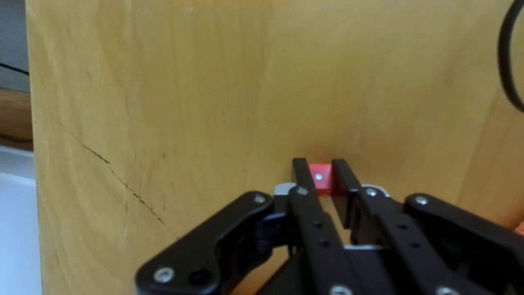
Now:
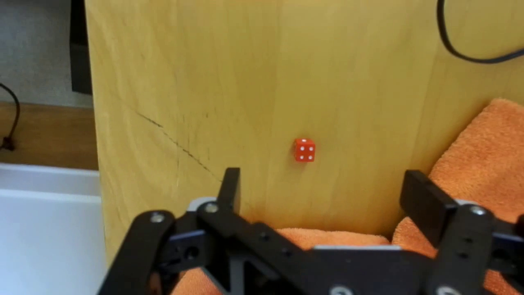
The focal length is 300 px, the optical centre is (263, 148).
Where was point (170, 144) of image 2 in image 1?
[119, 185]
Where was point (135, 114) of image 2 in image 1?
[78, 145]
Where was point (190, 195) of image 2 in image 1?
[140, 249]
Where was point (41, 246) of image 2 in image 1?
hidden
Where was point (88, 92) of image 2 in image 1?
hidden
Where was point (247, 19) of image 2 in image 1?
[220, 37]
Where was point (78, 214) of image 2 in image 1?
hidden
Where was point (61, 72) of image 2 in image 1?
hidden
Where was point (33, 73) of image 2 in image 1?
hidden
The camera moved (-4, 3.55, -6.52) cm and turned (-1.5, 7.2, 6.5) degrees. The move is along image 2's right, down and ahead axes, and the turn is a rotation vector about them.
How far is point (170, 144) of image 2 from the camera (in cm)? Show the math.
Same point in image 1: (119, 185)
Lens distortion: small
Without the rotation = (119, 185) rotated by (1.5, -7.2, -6.5) degrees = (75, 199)
Shift in x = 75 − 170 = -95 px
Pixels from centre = 75 − 263 = -188 px
Depth = (focal length × move right − pixels from centre × move ahead) / shift = (300 × (-4) − (-188) × (-6.52)) / (-95) = (-1200 − 1225.76) / (-95) = -2425.76 / (-95) = 25.5 cm
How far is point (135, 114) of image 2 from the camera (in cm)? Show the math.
Same point in image 1: (78, 145)
Lens distortion: small
Without the rotation = (78, 145) rotated by (1.5, -7.2, -6.5) degrees = (22, 162)
Shift in x = 22 − 135 = -113 px
Pixels from centre = 22 − 263 = -241 px
Depth = (focal length × move right − pixels from centre × move ahead) / shift = (300 × (-4) − (-241) × (-6.52)) / (-113) = (-1200 − 1571.32) / (-113) = -2771.32 / (-113) = 24.5 cm
